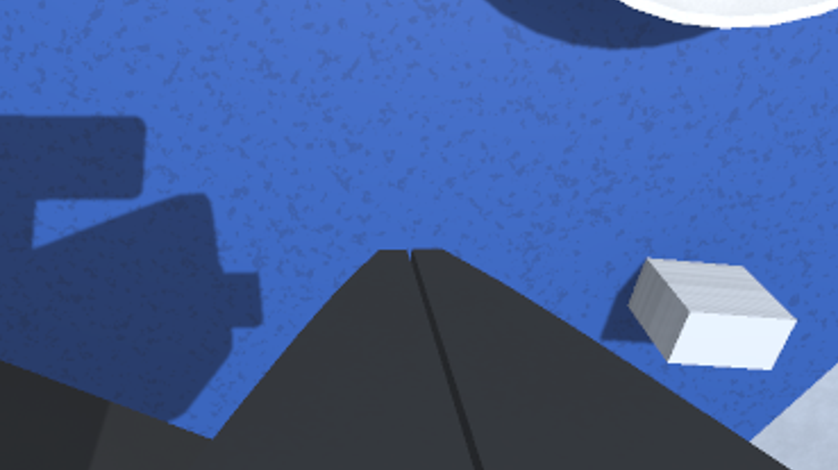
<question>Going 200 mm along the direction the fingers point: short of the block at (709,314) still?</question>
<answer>No.</answer>
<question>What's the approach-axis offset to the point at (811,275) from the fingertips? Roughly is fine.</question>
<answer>142 mm.</answer>
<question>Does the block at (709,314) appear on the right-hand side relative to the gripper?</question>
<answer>Yes.</answer>
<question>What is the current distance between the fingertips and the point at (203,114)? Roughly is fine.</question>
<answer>149 mm.</answer>
